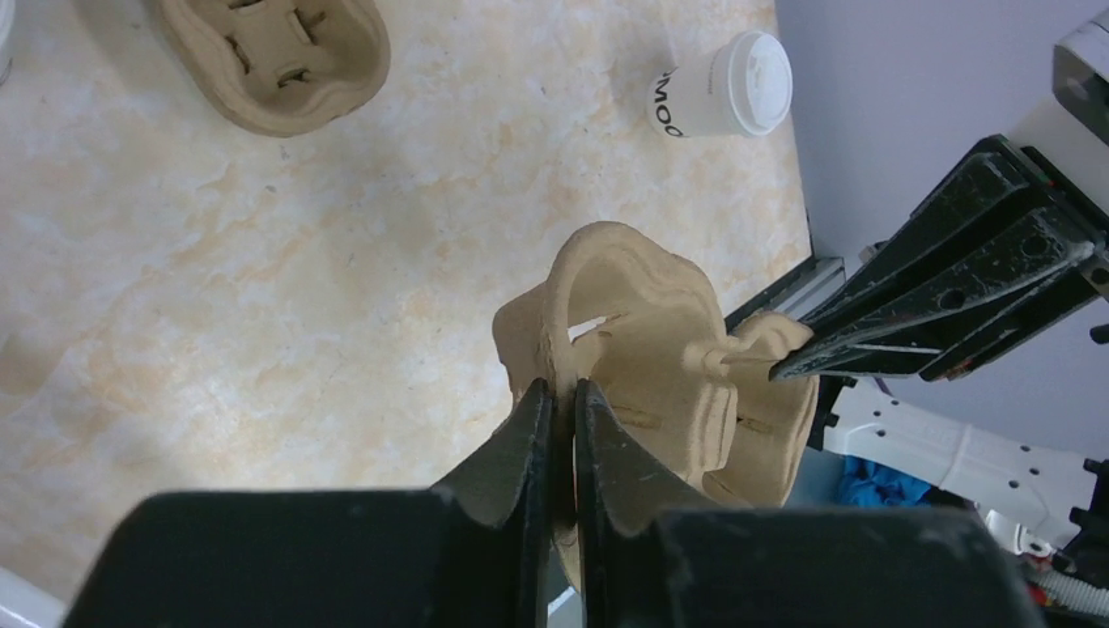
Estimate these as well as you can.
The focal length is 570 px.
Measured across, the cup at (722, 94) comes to 7cm.
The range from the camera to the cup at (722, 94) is 48cm.
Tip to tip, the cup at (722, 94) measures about 13cm.
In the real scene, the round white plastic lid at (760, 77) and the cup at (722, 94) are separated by 4cm, point to point.
